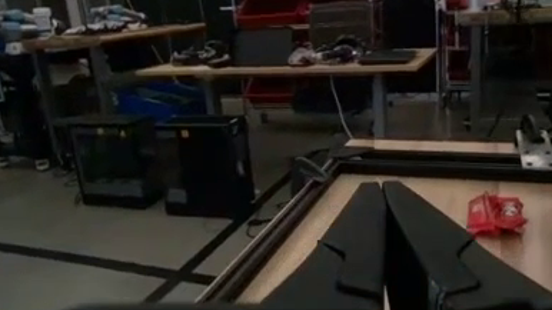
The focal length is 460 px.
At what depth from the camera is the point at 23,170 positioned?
3899 mm

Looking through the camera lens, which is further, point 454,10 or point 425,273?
point 454,10

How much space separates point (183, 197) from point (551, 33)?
264.1cm

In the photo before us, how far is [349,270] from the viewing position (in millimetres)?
65

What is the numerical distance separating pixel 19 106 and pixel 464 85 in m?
3.435

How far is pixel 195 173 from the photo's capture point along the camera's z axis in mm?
2663

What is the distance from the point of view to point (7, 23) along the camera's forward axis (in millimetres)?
3640

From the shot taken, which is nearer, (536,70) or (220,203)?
(220,203)

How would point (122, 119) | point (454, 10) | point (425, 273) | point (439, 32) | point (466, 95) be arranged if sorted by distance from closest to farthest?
1. point (425, 273)
2. point (454, 10)
3. point (122, 119)
4. point (439, 32)
5. point (466, 95)

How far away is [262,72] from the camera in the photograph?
258.8 cm

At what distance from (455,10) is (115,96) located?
245.7 centimetres

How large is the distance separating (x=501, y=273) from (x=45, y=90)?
400.7 cm

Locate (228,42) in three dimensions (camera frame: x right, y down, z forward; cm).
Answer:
(-31.6, -76.1, 313.0)

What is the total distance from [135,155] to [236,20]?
1.501 m

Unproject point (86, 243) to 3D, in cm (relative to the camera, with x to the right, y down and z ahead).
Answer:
(-97.6, 45.7, 257.4)

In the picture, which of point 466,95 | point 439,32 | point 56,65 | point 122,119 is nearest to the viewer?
point 122,119

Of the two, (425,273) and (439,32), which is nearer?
(425,273)

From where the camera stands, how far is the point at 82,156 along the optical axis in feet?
9.904

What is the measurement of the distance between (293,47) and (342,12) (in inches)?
24.65

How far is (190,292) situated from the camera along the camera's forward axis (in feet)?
6.609

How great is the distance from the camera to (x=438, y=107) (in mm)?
3678

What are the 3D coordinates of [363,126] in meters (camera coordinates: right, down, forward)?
(0.590, -0.191, 3.045)

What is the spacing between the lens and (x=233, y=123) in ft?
8.372
